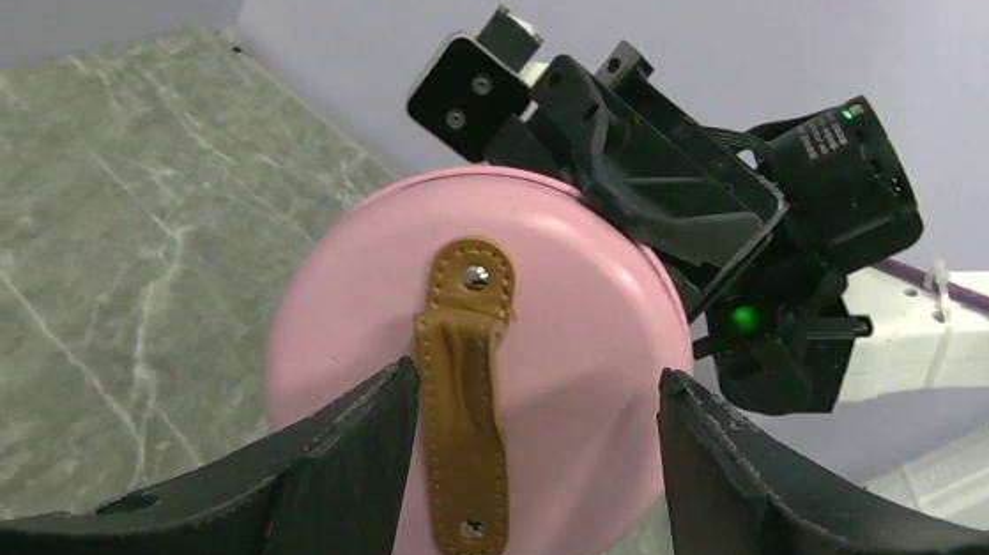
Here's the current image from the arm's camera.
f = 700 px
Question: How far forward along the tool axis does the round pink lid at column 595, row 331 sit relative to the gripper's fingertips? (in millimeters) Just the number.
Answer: 13

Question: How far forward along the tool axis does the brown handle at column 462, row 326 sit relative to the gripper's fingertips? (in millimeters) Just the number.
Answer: 7

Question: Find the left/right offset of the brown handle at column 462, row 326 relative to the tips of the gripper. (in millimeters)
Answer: 15 to the left

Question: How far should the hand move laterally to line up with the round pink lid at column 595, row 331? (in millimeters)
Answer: 13 to the right

